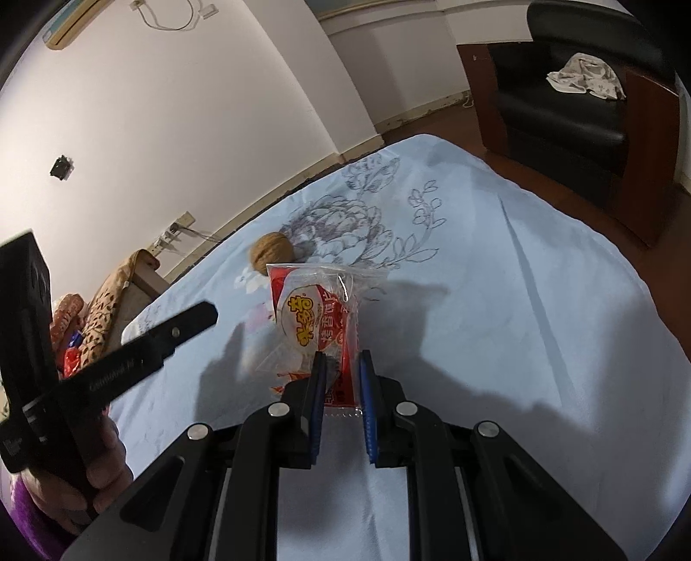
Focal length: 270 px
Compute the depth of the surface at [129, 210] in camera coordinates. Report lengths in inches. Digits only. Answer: 48.6
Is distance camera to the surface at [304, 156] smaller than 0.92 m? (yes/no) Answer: no
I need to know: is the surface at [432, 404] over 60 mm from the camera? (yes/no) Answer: yes
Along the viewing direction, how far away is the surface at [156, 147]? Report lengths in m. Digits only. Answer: 1.090
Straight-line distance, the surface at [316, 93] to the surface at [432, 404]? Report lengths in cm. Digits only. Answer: 154.8
